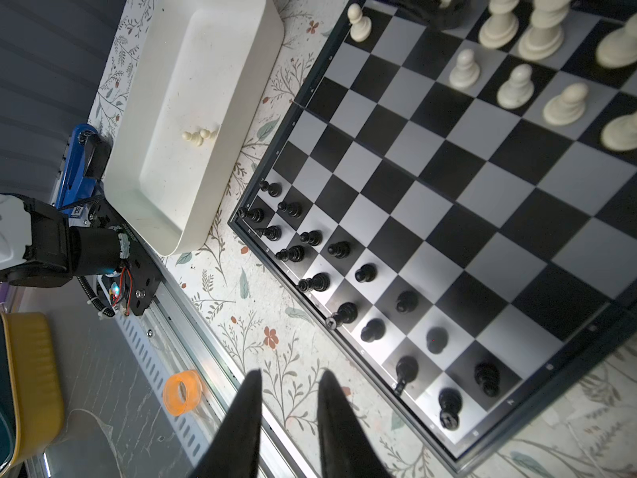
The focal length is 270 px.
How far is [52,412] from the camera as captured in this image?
412 mm

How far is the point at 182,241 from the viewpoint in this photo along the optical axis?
265 millimetres

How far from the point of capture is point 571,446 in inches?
6.69

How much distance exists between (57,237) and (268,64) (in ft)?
0.969

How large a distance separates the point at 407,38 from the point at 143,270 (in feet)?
1.232

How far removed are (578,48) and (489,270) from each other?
0.394ft

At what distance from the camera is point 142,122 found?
0.340 m

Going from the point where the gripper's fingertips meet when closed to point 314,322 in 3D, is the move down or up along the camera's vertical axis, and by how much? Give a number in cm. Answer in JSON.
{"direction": "down", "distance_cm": 2.0}

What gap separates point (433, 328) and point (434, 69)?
161 mm

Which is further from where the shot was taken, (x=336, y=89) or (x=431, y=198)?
(x=336, y=89)

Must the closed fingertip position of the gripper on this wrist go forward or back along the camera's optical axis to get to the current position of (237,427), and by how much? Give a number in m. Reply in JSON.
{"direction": "back", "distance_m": 0.028}

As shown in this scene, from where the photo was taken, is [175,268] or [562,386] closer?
[562,386]

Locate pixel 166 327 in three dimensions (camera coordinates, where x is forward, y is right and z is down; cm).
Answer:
(33.0, -19.7, 10.6)

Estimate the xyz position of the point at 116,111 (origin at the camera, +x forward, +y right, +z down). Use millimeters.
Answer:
(407, -335, -197)

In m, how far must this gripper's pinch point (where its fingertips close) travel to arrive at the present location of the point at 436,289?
0.123

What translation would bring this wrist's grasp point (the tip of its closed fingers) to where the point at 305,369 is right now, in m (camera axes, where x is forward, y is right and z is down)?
(0.147, -0.002, 0.060)

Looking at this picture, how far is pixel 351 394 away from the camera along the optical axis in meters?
0.223

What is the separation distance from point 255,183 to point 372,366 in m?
0.174

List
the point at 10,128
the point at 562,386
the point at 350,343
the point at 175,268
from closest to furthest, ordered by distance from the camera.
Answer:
1. the point at 562,386
2. the point at 350,343
3. the point at 175,268
4. the point at 10,128

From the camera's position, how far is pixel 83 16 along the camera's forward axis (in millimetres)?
414

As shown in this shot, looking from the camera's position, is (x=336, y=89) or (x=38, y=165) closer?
(x=336, y=89)

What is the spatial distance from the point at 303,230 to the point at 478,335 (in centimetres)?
13.5

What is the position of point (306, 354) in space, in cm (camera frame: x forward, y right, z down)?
(24.2, -1.2, 9.6)

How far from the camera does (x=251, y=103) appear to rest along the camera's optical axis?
0.873 ft

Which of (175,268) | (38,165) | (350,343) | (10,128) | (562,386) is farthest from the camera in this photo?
(38,165)

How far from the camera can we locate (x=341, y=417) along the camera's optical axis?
72 mm

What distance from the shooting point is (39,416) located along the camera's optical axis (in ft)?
1.295
